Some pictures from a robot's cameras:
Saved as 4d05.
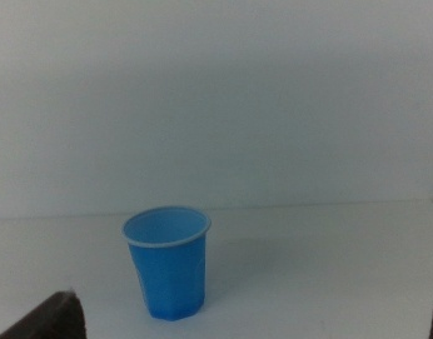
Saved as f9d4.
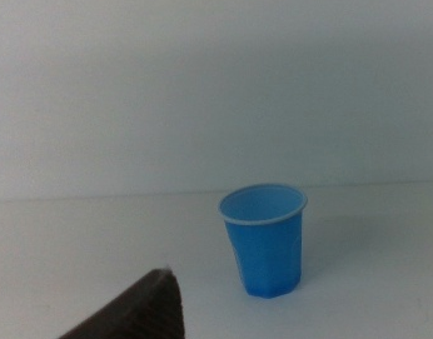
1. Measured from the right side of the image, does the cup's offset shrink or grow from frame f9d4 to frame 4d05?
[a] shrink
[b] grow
b
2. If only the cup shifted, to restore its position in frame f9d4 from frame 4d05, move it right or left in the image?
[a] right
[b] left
a
